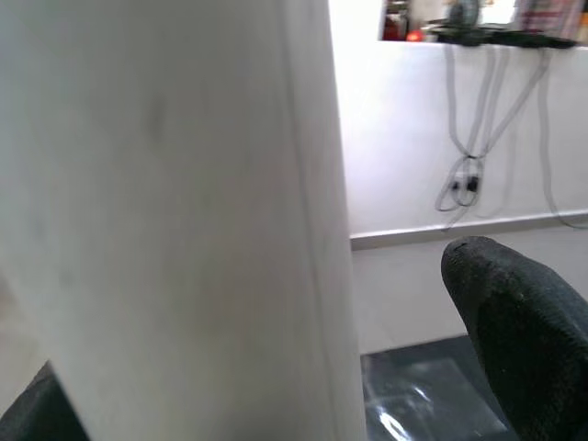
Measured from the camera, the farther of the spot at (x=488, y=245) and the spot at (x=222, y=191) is the spot at (x=488, y=245).
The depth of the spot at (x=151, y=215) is 0.050m.
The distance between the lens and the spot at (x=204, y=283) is 0.053m.
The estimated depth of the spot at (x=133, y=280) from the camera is 0.054m.
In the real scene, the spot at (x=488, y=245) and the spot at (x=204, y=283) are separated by 0.069m, point to point.
